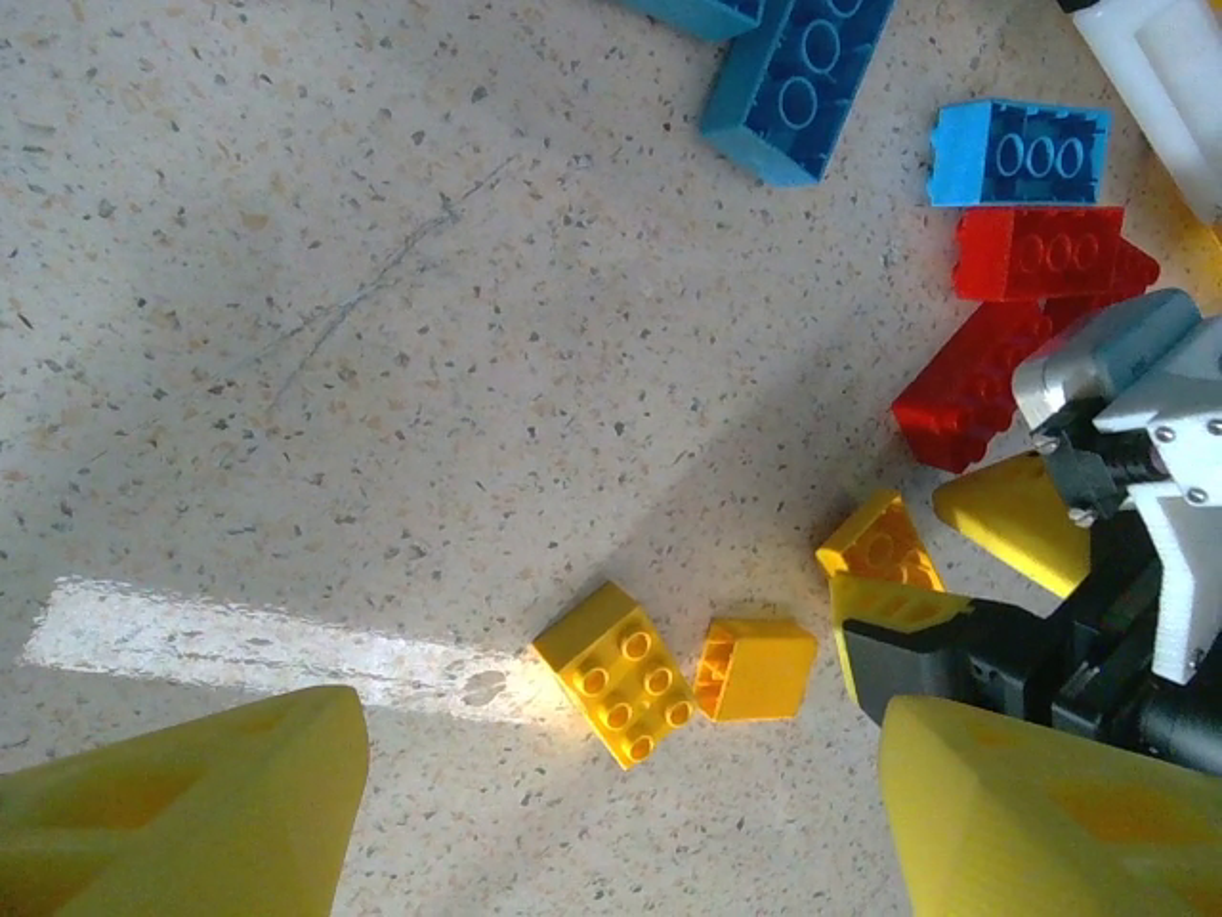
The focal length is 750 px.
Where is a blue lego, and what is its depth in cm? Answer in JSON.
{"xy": [791, 75], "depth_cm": 20.0}
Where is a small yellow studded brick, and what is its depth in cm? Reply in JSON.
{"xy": [604, 650], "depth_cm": 21.7}
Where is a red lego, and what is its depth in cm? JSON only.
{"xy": [957, 405], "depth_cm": 26.2}
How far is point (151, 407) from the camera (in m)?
0.166
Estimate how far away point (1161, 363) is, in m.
0.158
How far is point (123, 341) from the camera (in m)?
0.160
